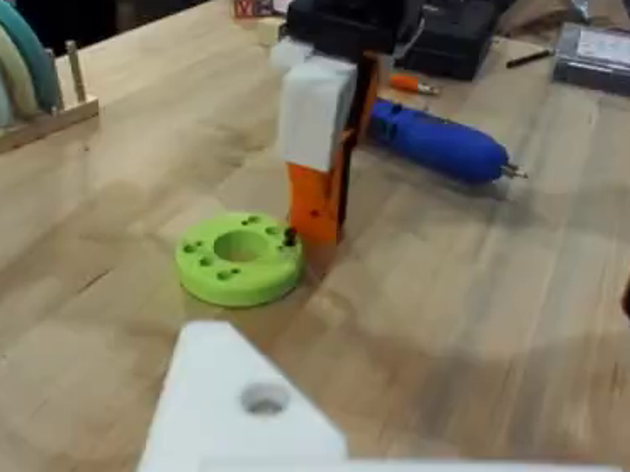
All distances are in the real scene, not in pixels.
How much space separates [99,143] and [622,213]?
0.484m

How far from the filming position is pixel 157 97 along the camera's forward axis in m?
0.685

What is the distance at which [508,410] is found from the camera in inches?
13.97

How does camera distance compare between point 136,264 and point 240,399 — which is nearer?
point 240,399

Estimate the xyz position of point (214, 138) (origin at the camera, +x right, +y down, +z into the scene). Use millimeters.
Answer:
(-97, -95, 612)

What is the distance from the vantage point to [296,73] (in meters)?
0.358

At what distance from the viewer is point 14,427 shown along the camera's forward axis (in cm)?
33.2

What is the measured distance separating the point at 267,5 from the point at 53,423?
0.799m

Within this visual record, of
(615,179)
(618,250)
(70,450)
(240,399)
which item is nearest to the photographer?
(240,399)

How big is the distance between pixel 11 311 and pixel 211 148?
0.251 metres

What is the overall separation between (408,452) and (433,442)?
0.053 ft

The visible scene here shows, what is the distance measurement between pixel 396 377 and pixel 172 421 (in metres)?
0.271

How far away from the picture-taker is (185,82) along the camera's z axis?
72.5 centimetres

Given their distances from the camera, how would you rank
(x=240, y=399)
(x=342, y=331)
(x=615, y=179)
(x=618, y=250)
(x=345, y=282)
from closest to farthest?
(x=240, y=399)
(x=342, y=331)
(x=345, y=282)
(x=618, y=250)
(x=615, y=179)

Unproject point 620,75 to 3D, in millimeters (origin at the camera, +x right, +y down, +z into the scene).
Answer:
(388, -203, 769)

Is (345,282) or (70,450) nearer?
(70,450)

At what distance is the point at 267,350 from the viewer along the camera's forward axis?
1.259 feet

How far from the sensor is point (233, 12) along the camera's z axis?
0.957 meters

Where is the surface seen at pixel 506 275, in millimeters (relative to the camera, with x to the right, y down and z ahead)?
(144, 30, 457)

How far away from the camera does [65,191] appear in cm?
52.2

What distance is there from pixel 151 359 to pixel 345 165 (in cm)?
18.2

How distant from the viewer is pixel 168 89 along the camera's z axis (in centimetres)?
70.8

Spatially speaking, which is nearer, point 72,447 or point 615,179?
point 72,447
